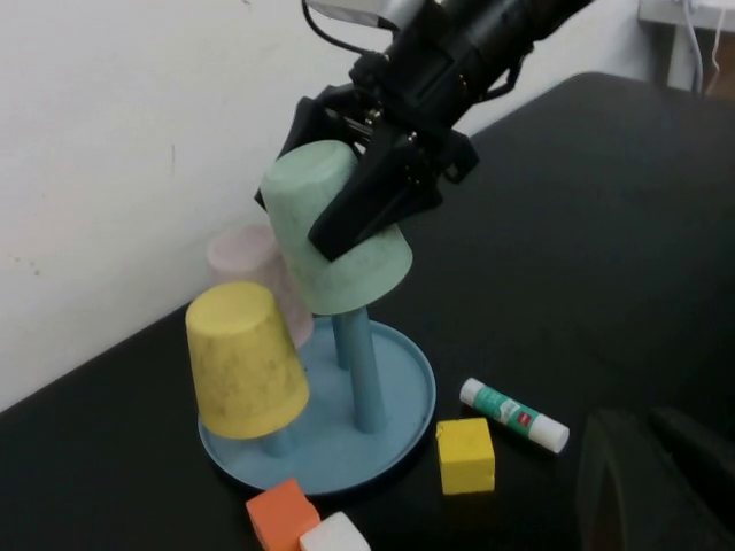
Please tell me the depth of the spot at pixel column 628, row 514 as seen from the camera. 8.3cm
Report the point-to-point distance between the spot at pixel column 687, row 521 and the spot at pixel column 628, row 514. 0.6cm
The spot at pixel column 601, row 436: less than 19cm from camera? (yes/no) yes
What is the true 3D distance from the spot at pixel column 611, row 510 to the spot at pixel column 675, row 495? 1.4cm
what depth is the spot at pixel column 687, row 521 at 8.0cm
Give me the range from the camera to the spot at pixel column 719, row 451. 9.7cm
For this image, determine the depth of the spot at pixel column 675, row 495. 8.6cm
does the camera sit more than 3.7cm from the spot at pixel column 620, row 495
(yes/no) yes
